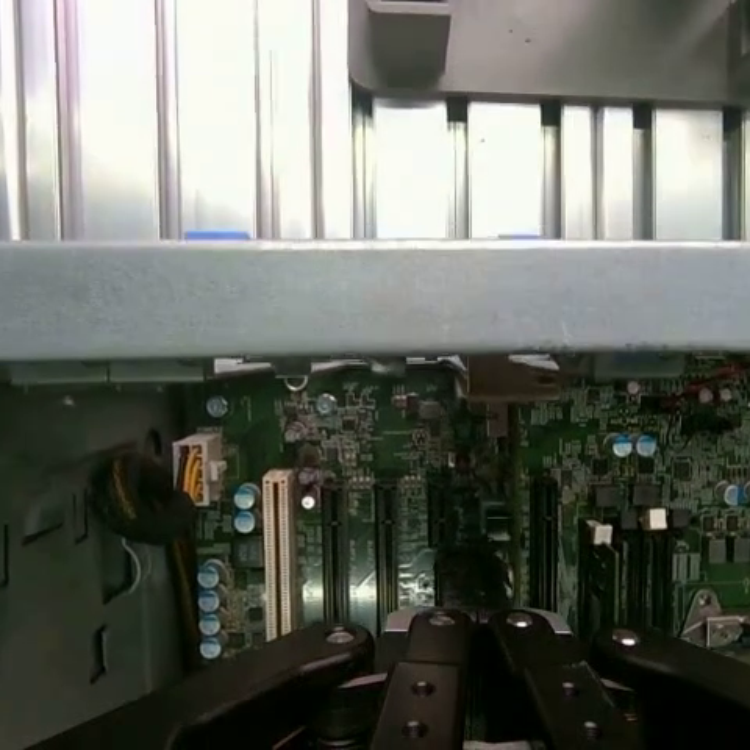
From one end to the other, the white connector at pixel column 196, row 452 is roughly 2.5 centimetres.
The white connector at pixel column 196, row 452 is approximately 1.8 centimetres in width.
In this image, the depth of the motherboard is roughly 24.8 centimetres.
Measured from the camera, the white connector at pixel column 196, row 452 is 21.3 centimetres away.
